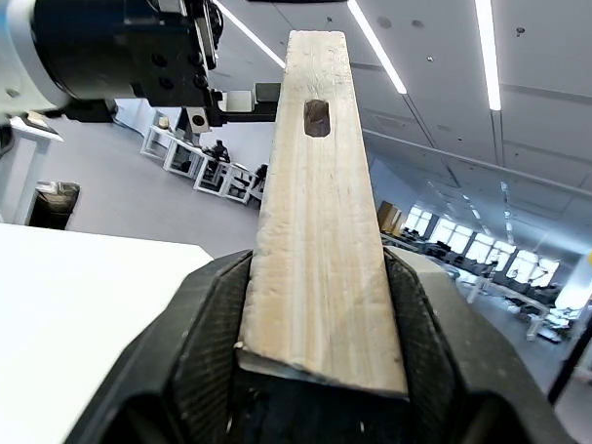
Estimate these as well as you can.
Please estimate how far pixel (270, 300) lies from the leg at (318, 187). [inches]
~1.8 inches.
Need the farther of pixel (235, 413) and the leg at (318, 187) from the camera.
The leg at (318, 187).
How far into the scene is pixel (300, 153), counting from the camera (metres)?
~0.116 metres.
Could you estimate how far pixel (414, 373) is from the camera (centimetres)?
~6.3 centimetres.
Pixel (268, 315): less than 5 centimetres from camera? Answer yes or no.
No.
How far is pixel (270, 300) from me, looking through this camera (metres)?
~0.079 metres.
